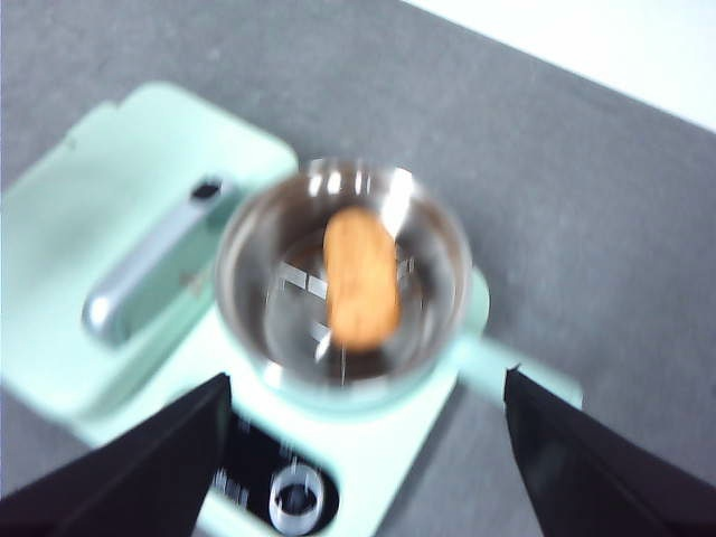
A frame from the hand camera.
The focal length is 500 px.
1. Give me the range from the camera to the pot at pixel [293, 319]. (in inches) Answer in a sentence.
Judging by eye, the pot at pixel [293, 319] is 13 inches from the camera.
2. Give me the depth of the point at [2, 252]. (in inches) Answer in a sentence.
The estimated depth of the point at [2, 252] from the camera is 14 inches.
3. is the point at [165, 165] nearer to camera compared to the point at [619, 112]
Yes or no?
yes
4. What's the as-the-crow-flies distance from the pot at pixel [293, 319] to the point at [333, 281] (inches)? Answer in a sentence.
The direct distance between the pot at pixel [293, 319] and the point at [333, 281] works out to 2 inches.
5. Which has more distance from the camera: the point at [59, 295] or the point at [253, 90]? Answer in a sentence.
Comparing how far the point at [253, 90] and the point at [59, 295] are from the camera, the farther is the point at [253, 90].
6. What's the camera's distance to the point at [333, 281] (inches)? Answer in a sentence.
The distance from the camera to the point at [333, 281] is 12 inches.
